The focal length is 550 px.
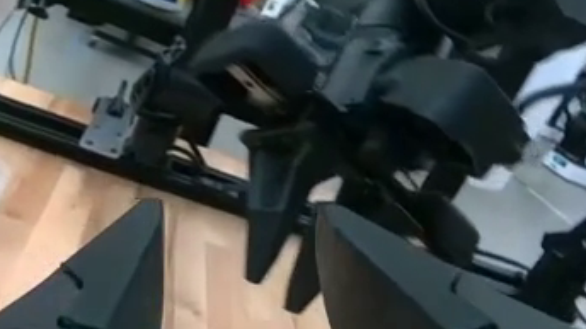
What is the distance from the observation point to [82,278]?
0.225ft

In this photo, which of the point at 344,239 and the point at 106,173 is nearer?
the point at 344,239

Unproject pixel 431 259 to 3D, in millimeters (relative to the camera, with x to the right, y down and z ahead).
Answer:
(20, 14, 86)

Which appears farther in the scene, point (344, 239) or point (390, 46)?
point (390, 46)

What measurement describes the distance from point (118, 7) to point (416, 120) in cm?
76.6

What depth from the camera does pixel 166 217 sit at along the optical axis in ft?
2.03

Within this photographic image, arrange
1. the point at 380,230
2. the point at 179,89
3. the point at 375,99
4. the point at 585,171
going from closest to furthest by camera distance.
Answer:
the point at 380,230 → the point at 375,99 → the point at 179,89 → the point at 585,171

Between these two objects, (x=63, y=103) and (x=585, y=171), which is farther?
(x=585, y=171)

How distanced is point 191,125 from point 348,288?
1.951 ft

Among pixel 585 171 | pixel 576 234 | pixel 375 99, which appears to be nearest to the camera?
pixel 375 99

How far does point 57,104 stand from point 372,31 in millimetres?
554

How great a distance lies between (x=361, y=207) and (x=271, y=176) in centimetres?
5.5

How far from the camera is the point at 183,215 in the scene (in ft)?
2.10

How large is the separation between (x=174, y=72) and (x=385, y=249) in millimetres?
545

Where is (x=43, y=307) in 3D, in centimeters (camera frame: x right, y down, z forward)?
(-2.9, 1.7, 6.0)

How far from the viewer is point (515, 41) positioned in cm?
28.8

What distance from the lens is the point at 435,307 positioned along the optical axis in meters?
0.07

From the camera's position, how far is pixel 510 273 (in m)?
0.86

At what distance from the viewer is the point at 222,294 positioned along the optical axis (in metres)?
0.54

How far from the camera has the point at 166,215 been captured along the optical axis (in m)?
0.62

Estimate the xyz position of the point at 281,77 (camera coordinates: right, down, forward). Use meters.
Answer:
(-0.006, -0.040, 0.258)

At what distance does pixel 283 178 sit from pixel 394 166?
0.201 ft

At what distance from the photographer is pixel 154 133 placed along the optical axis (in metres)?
0.66
